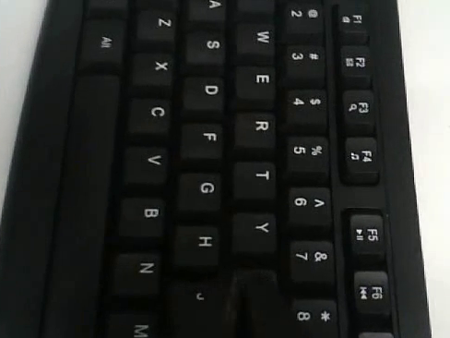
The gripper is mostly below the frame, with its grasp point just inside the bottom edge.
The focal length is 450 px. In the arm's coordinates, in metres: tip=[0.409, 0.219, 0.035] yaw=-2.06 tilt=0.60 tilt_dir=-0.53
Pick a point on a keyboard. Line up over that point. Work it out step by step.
Keyboard: pixel (205, 142)
Going straight down, the gripper lands at: (237, 328)
Gap right in the picture ≈ -0.012 m
Gap up in the picture ≈ 0.064 m
Picture right, in the arm's axes = (cos(yaw), sin(yaw)) = (cos(-2.06), sin(-2.06)) = (-0.470, -0.883)
Picture up, in the arm's axes = (-sin(yaw), cos(yaw)) = (0.883, -0.470)
Move = gap right · picture right + gap up · picture up = -0.012 · (-0.470, -0.883) + 0.064 · (0.883, -0.470) = (0.062, -0.019) m
Target = tip + move = (0.409, 0.219) + (0.062, -0.019) = (0.471, 0.200) m
Length of the move = √(0.062² + (-0.019)²) = 0.065 m
Already lined up (within 0.02 m)? 0.065 ≥ 0.02, so no
